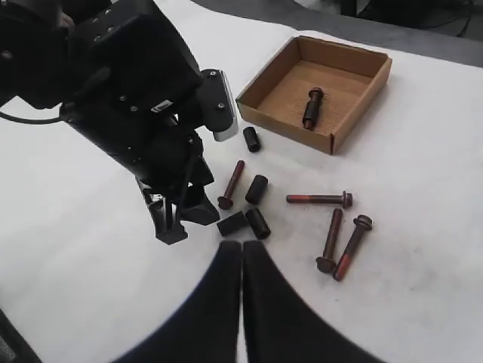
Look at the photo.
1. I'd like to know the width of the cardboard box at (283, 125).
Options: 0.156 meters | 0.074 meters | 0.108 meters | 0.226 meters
0.156 meters
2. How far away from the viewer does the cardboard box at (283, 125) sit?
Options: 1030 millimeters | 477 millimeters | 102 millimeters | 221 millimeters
477 millimeters
